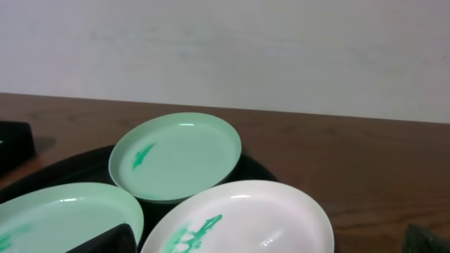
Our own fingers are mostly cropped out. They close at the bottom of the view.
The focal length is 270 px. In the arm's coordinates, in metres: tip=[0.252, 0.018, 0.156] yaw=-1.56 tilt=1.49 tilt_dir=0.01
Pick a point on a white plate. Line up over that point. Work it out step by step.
White plate: at (237, 245)
Going straight down, the gripper lands: below the picture
Offset right in the picture ≈ -0.026 m
Offset up in the picture ≈ 0.129 m
Picture right, in the arm's axes = (cos(yaw), sin(yaw)) = (cos(-1.56), sin(-1.56)) = (0.011, -1.000)
Picture up, in the arm's axes = (-sin(yaw), cos(yaw)) = (1.000, 0.011)
Move = offset right * picture right + offset up * picture up = -0.026 * (0.011, -1.000) + 0.129 * (1.000, 0.011) = (0.129, 0.027) m
Target = tip + move = (0.252, 0.018) + (0.129, 0.027) = (0.381, 0.045) m
Distance to move = sqrt(0.129^2 + 0.027^2) = 0.132 m
Lined up before moving (within 0.02 m)? 0.132 >= 0.02, so no
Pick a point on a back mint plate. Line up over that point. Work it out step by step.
Back mint plate: at (177, 156)
Going straight down, the gripper lands: below the picture
Offset right in the picture ≈ -0.129 m
Offset up in the picture ≈ 0.279 m
Picture right, in the arm's axes = (cos(yaw), sin(yaw)) = (cos(-1.56), sin(-1.56)) = (0.011, -1.000)
Picture up, in the arm's axes = (-sin(yaw), cos(yaw)) = (1.000, 0.011)
Move = offset right * picture right + offset up * picture up = -0.129 * (0.011, -1.000) + 0.279 * (1.000, 0.011) = (0.278, 0.132) m
Target = tip + move = (0.252, 0.018) + (0.278, 0.132) = (0.530, 0.150) m
Distance to move = sqrt(0.278^2 + 0.132^2) = 0.308 m
Lined up before moving (within 0.02 m)? 0.308 >= 0.02, so no
